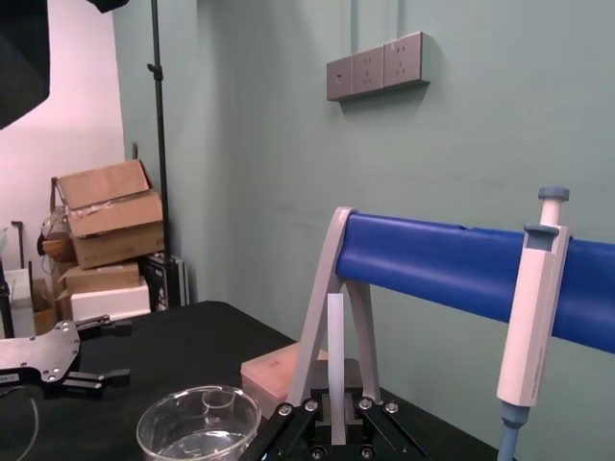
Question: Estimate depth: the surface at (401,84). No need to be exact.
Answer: 75 centimetres

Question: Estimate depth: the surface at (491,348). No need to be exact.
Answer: 69 centimetres

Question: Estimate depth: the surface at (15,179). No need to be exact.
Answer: 222 centimetres

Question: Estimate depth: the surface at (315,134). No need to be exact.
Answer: 102 centimetres

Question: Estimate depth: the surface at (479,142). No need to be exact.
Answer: 68 centimetres

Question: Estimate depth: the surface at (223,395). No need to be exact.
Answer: 34 centimetres

